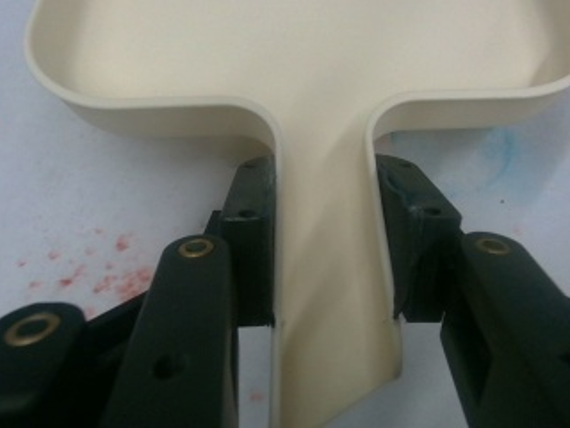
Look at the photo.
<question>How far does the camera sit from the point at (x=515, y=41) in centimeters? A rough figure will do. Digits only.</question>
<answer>13</answer>
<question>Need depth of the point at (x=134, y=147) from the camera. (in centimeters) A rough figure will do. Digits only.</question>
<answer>16</answer>
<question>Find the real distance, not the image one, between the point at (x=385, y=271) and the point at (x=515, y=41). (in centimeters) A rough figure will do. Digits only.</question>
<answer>10</answer>
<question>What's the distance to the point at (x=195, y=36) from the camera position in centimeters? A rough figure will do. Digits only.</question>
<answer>14</answer>
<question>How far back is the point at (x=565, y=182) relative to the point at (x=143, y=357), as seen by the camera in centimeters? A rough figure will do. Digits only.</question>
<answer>9</answer>
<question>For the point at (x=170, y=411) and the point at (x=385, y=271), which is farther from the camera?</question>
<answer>point at (x=385, y=271)</answer>
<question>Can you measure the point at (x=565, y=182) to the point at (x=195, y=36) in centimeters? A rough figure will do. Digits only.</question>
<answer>15</answer>
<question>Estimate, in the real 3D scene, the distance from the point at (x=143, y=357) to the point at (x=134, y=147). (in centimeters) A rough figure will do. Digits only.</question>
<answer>12</answer>
